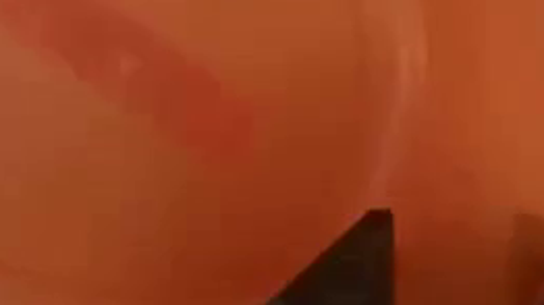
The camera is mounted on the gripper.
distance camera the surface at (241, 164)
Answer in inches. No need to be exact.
5 inches
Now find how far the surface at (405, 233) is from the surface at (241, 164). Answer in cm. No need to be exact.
3 centimeters
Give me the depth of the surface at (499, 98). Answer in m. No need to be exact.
0.12 meters
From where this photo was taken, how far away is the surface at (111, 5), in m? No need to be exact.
0.14 meters
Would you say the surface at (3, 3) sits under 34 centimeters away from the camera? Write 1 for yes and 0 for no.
1
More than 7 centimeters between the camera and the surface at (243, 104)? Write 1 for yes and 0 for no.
1
